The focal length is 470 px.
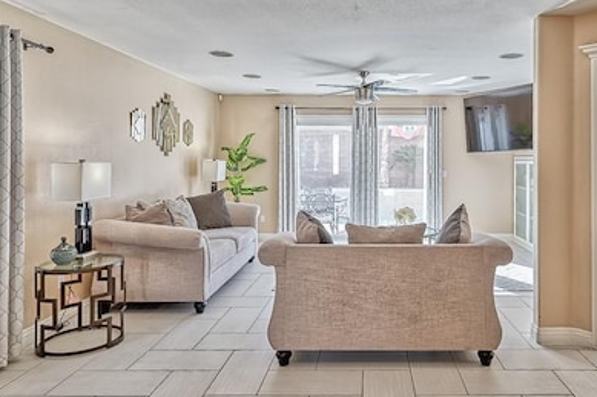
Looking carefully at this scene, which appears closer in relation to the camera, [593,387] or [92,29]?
[593,387]

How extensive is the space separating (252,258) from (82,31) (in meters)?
3.35

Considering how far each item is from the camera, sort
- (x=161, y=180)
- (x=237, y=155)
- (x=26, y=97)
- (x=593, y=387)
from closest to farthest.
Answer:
1. (x=593, y=387)
2. (x=26, y=97)
3. (x=161, y=180)
4. (x=237, y=155)

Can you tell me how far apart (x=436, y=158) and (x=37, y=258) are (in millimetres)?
5627

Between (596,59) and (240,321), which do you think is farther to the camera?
(240,321)

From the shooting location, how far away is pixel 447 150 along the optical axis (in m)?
7.50

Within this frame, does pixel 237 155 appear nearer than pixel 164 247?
No

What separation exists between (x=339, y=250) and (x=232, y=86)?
4544 millimetres

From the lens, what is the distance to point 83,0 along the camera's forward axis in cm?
337

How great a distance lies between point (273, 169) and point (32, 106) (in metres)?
4.40

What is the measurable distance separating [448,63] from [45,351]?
455 centimetres

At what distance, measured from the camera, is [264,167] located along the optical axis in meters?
7.94

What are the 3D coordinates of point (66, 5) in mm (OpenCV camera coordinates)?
(-1633, -1394, 3484)

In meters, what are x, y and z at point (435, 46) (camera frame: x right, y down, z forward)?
(1.33, -1.48, 4.29)

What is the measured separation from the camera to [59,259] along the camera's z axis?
3659mm

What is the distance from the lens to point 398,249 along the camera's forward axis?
3.10m

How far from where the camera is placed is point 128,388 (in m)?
3.09

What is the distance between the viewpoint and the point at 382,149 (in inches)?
305

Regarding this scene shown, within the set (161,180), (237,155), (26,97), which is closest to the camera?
(26,97)

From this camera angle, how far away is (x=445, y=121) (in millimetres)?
7448

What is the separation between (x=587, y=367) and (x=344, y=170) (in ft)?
17.2

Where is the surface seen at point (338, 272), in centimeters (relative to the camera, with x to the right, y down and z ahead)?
(28, 49, 317)

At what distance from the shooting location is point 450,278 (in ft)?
10.1
